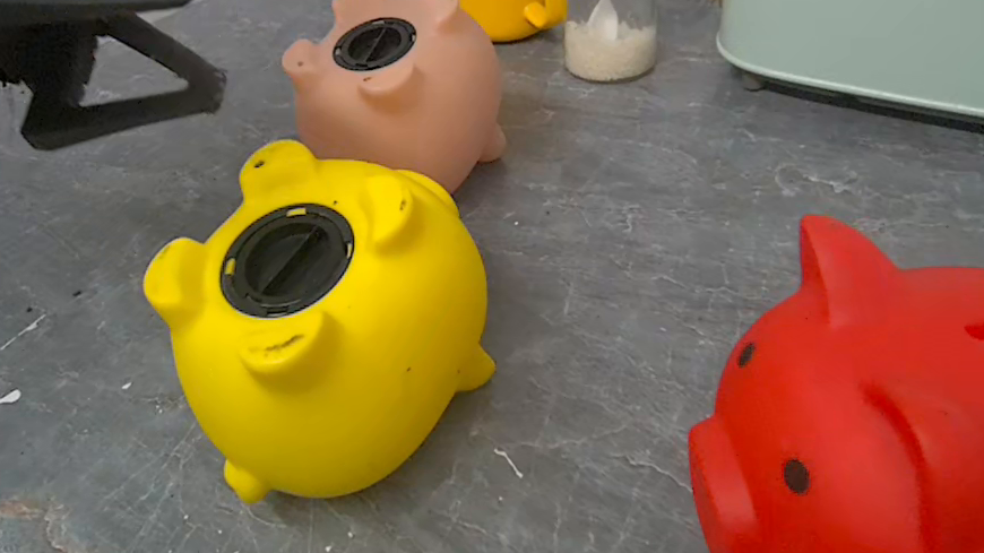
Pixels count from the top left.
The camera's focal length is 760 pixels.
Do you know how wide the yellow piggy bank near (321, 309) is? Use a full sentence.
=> The estimated width of the yellow piggy bank near (321, 309) is 10.6 centimeters.
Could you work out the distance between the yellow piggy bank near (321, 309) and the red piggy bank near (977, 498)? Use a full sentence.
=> Measured in 3D, the distance from the yellow piggy bank near (321, 309) to the red piggy bank near (977, 498) is 16.0 centimeters.
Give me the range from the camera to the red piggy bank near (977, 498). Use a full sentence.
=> Along the camera's viewing axis, the red piggy bank near (977, 498) is 14.8 centimeters out.
